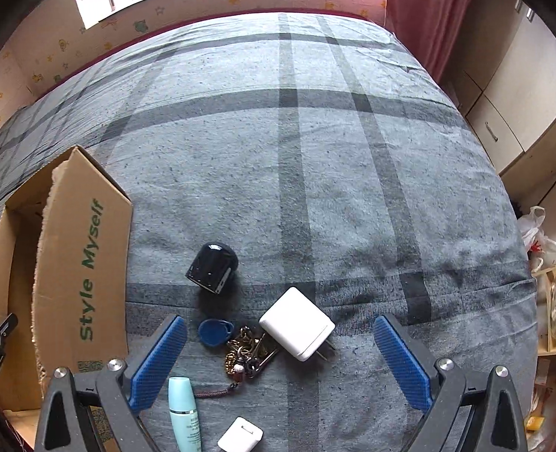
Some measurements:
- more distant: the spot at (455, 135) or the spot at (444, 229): the spot at (455, 135)
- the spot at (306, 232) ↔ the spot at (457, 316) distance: 19 centimetres
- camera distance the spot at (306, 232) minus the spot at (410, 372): 15 centimetres
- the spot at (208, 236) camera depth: 22 centimetres
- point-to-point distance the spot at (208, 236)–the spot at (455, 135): 41 centimetres
